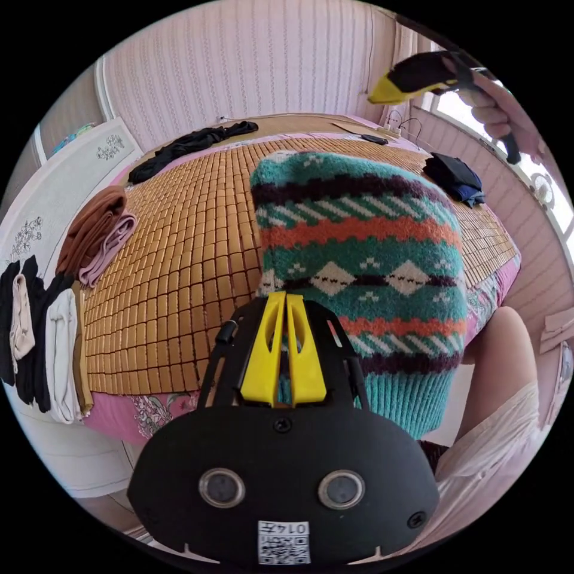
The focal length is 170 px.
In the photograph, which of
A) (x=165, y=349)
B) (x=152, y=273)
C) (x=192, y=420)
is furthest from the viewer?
(x=152, y=273)

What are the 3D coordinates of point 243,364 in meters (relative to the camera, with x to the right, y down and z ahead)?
(-0.021, 0.032, 0.071)

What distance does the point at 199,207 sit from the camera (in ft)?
0.999

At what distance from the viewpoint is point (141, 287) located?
0.222 meters

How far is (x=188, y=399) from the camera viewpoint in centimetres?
15.9

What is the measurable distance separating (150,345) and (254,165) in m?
0.488

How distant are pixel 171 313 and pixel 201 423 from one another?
21.3cm

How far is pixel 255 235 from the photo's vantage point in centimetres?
25.9

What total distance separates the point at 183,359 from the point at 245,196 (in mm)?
325

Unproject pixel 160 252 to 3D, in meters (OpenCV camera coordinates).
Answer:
(-0.241, -0.077, 0.259)

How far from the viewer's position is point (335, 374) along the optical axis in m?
0.068

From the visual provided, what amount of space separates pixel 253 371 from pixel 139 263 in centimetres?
34.4

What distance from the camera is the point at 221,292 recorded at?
21.6cm

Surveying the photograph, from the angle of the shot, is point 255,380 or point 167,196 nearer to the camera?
point 255,380

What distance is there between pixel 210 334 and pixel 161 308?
0.099 metres

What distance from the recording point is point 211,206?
0.303m

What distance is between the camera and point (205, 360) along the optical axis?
0.176 meters

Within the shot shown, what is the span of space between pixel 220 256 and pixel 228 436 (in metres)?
0.241

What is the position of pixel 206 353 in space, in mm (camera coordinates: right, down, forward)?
(-98, 73, 180)

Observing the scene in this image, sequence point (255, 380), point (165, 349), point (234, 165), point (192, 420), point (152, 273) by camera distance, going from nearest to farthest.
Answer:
point (192, 420) < point (255, 380) < point (165, 349) < point (152, 273) < point (234, 165)

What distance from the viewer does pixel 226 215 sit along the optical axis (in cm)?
29.1

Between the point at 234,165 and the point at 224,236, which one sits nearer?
the point at 224,236

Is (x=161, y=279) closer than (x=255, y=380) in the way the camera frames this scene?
No
